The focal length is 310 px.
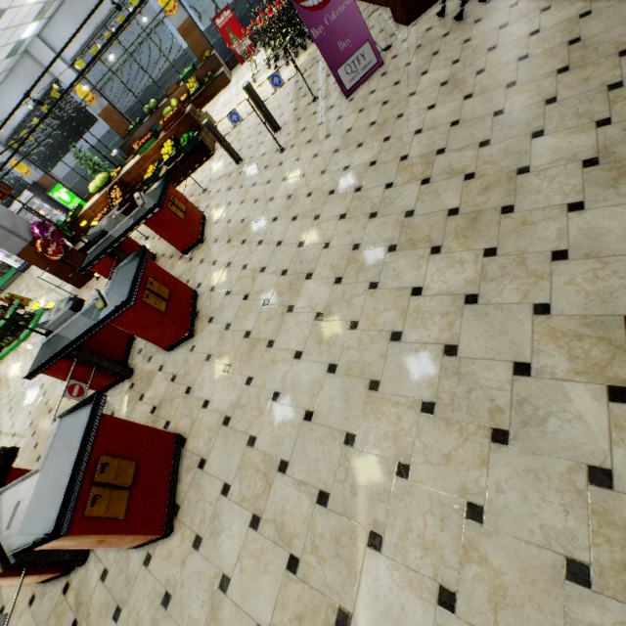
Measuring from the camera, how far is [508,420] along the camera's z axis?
1.86 meters

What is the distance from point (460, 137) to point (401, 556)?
3.80 m

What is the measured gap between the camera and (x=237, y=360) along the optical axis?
353cm

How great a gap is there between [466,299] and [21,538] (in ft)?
12.4

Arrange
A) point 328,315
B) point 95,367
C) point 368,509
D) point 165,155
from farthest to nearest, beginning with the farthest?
point 165,155 > point 95,367 > point 328,315 > point 368,509

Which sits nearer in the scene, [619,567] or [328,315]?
[619,567]

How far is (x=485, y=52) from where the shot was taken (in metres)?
3.91

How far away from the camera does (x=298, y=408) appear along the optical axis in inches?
108

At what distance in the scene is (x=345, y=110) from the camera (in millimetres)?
5305

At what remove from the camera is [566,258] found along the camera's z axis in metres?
2.14

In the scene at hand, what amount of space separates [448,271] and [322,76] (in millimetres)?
6466

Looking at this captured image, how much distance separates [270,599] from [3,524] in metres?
2.29

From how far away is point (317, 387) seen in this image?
2.74m

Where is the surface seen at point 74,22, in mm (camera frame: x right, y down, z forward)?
(-9149, -11178, 12023)

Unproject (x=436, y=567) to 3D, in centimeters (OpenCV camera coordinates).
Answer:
(67, 139, 170)

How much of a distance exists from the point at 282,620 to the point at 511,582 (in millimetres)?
1399

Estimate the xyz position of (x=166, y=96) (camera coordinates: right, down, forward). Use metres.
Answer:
(-6.24, -9.25, 13.36)

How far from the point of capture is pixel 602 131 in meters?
2.48

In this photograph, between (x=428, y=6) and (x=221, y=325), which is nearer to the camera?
(x=221, y=325)

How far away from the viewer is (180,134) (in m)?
8.70

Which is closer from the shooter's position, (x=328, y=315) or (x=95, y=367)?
(x=328, y=315)

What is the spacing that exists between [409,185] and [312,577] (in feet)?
11.7

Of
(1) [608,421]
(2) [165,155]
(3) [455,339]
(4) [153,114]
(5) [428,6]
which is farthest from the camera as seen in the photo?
(4) [153,114]
